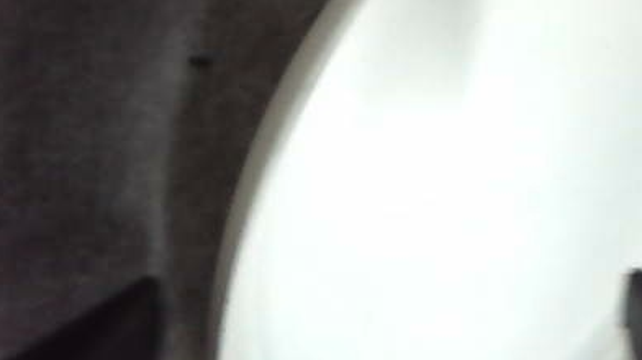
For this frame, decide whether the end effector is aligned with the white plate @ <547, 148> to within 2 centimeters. nope
